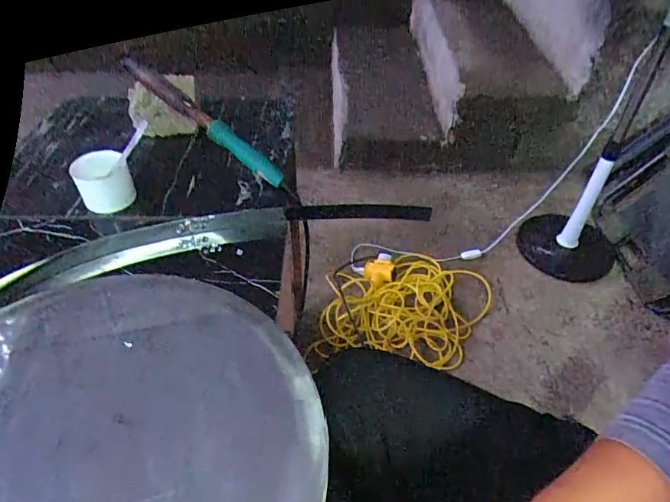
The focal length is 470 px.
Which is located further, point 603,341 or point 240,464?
point 603,341

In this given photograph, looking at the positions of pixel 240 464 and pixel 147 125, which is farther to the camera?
pixel 147 125

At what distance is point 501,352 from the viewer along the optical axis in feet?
3.86

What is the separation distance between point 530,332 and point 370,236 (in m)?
0.51

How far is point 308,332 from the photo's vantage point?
114.9 centimetres

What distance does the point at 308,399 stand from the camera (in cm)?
42.3

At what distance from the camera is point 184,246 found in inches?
21.47

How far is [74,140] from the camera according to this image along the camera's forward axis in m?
0.70

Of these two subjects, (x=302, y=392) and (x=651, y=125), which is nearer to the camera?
(x=302, y=392)

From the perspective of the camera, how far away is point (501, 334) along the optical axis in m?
1.21

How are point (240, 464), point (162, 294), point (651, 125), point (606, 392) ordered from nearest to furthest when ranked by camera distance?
point (240, 464) < point (162, 294) < point (606, 392) < point (651, 125)

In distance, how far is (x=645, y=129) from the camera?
1506mm

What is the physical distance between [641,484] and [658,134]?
1.52m

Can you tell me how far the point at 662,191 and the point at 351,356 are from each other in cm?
135.1

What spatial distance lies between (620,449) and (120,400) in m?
0.40

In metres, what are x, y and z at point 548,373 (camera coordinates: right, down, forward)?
(0.522, 0.300, 1.140)

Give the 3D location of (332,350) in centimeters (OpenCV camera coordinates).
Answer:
(-0.6, 24.3, 114.2)

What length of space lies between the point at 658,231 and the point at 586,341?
48.8 cm

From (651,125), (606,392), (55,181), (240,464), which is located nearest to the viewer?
(240,464)

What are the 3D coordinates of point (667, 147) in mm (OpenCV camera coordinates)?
(1031, -322, 1448)

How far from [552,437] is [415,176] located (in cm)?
143.9

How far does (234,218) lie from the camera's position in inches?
22.49

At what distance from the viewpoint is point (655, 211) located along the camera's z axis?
1.42 m
